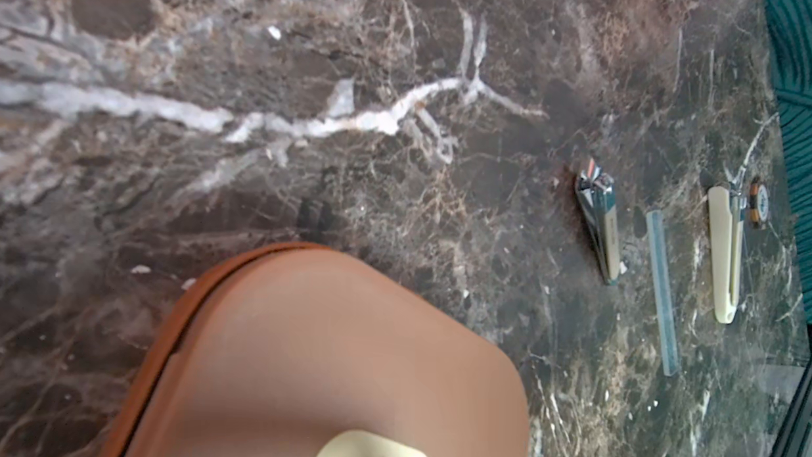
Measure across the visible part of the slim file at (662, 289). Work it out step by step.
Physical size ~ 9.3 cm
Endpoints: (653, 209), (672, 376)
Size in the image = sqrt((672 - 653)**2 + (376 - 209)**2) = 168 px
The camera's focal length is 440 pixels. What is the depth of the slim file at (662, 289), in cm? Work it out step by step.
Distance from the camera = focal length * physical size / size in the image = 440 * 9.3 / 168 = 24.4 cm
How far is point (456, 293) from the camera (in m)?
0.16
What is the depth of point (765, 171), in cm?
37.4
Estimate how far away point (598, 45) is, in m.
0.22
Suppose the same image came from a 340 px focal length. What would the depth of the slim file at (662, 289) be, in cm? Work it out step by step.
Distance from the camera = focal length * physical size / size in the image = 340 * 9.3 / 168 = 18.8 cm
